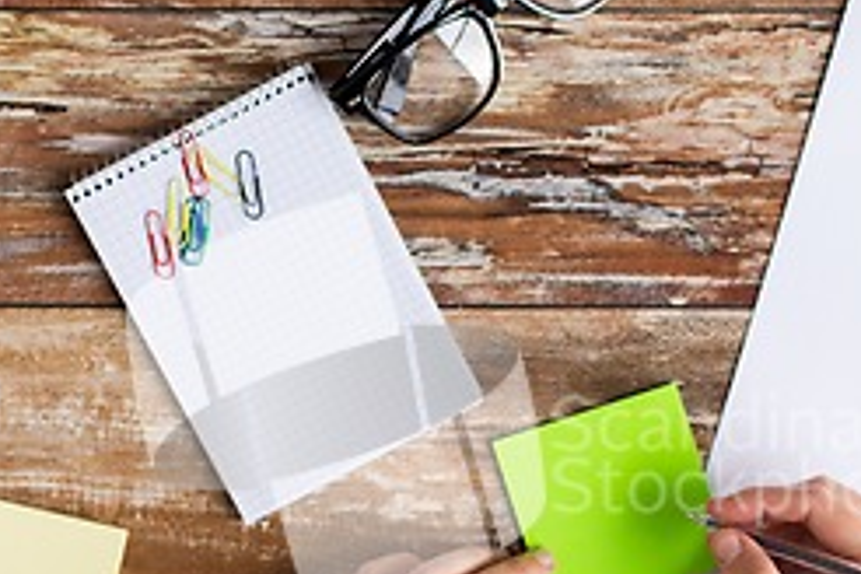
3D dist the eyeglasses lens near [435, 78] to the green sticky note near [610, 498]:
181 mm
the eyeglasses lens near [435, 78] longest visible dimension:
54 mm
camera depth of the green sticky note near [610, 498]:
1008 mm
